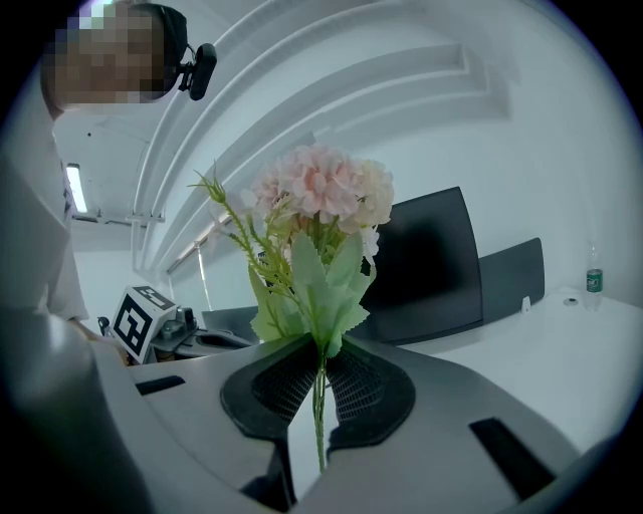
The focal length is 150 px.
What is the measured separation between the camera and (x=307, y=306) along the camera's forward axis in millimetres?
92

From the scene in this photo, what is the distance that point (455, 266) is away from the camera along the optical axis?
0.281 meters

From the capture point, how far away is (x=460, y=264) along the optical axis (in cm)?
27.7

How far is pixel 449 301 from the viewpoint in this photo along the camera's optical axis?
11.50 inches

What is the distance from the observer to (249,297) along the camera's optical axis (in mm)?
1064

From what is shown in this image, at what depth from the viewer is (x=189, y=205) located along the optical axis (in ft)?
3.489

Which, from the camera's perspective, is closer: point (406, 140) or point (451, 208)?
point (451, 208)

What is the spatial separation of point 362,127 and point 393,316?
742mm

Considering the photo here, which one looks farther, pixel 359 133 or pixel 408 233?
pixel 359 133

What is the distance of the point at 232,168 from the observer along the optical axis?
2.900 feet

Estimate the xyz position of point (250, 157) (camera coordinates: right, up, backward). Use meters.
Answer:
(-0.457, 0.629, -0.804)

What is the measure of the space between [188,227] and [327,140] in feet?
4.846

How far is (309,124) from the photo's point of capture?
628mm

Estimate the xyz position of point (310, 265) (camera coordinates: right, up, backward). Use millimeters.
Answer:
(-8, -6, -93)

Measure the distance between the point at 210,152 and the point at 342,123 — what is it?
0.821 m

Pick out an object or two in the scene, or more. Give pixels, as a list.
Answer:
- blooms [316,196]

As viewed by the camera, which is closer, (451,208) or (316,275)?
(316,275)

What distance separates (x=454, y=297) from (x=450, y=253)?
0.351 ft
